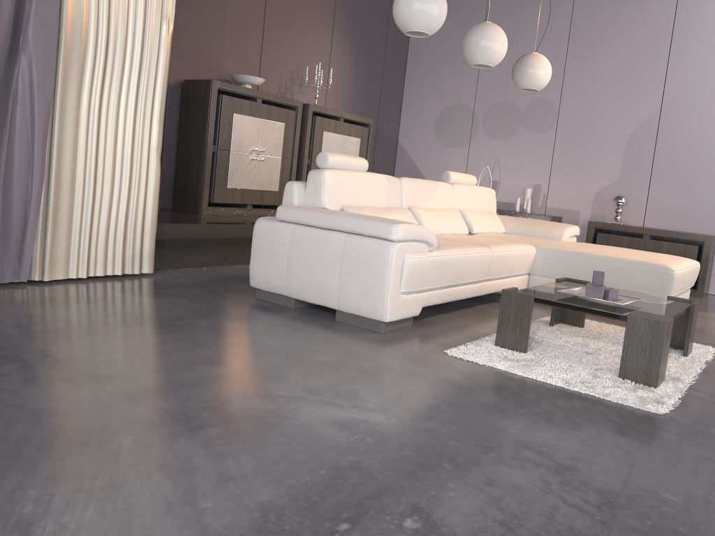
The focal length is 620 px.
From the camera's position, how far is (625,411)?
219 centimetres

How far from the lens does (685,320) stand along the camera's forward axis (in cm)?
320

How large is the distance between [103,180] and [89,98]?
17.6 inches

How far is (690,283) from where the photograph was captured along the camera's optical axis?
4.40 meters

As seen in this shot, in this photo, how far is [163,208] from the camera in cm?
515

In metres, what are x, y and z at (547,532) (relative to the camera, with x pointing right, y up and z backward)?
(0.41, -0.64, -1.34)

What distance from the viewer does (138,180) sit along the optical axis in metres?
3.60

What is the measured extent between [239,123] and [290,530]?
168 inches

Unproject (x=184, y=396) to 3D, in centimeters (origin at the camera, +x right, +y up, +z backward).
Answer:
(-53, -49, -189)

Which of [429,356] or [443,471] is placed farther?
[429,356]

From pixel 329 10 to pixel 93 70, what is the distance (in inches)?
145

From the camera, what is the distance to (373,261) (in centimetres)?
292

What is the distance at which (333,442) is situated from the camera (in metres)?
1.68

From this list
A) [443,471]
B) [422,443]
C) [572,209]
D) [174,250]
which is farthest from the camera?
[572,209]

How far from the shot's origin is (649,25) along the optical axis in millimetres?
6086

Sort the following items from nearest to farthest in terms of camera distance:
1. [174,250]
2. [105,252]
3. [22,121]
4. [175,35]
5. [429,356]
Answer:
[429,356]
[22,121]
[105,252]
[174,250]
[175,35]

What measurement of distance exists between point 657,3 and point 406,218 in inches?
159

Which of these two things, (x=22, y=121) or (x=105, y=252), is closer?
(x=22, y=121)

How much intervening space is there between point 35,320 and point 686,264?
3.88 meters

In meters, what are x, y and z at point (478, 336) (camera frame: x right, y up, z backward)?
(0.61, -0.50, -3.09)

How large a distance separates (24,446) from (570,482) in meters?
1.35

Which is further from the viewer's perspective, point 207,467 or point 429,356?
point 429,356

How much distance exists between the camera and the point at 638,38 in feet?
20.2
